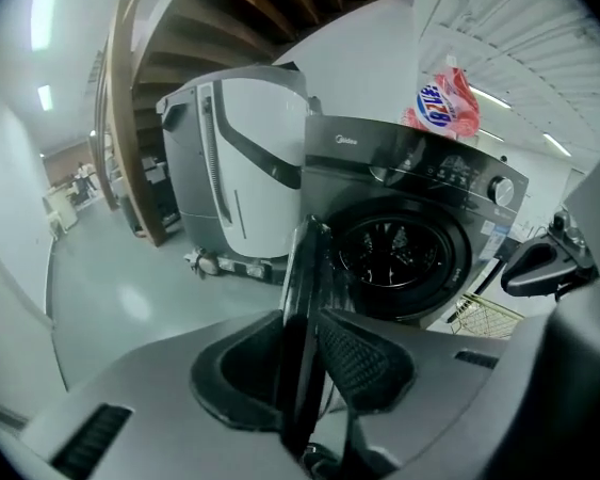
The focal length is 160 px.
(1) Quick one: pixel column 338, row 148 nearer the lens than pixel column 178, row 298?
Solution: yep
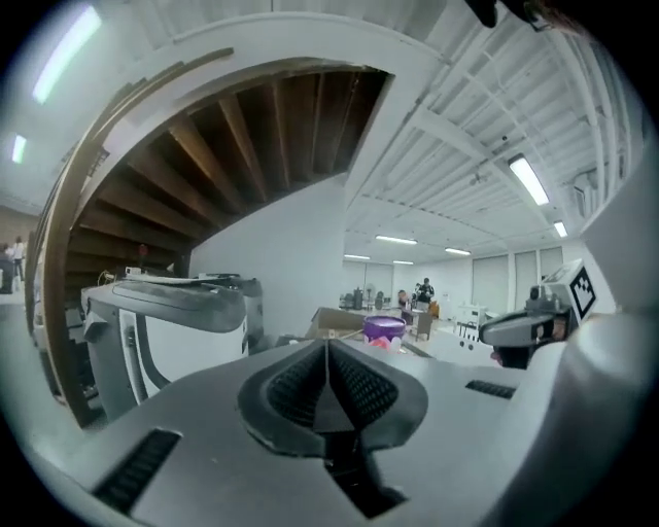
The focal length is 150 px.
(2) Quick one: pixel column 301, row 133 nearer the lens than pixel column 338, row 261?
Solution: yep
